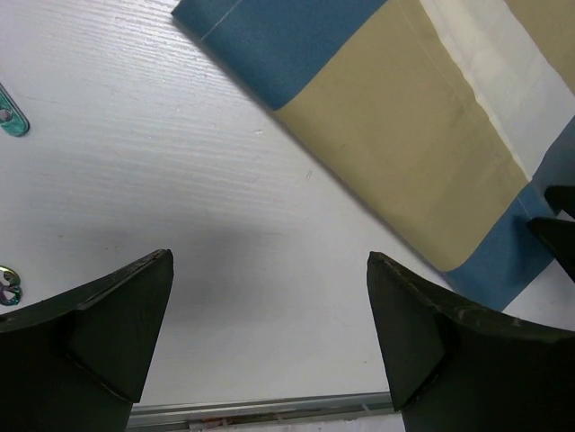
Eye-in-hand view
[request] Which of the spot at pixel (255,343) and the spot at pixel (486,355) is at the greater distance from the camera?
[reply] The spot at pixel (255,343).
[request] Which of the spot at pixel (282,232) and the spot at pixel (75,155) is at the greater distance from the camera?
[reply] The spot at pixel (282,232).
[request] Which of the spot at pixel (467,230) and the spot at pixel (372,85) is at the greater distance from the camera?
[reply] The spot at pixel (467,230).
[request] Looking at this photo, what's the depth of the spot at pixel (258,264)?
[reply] 272 mm.
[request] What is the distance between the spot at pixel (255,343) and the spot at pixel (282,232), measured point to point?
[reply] 98 mm.
